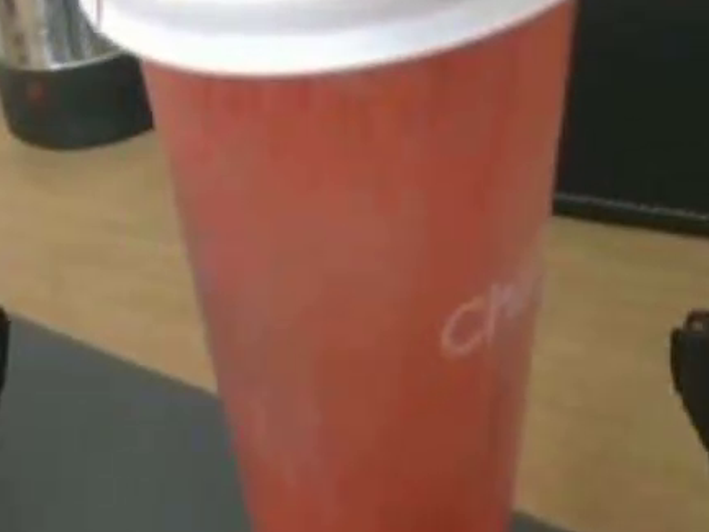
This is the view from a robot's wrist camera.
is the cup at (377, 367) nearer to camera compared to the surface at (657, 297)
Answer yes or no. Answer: yes
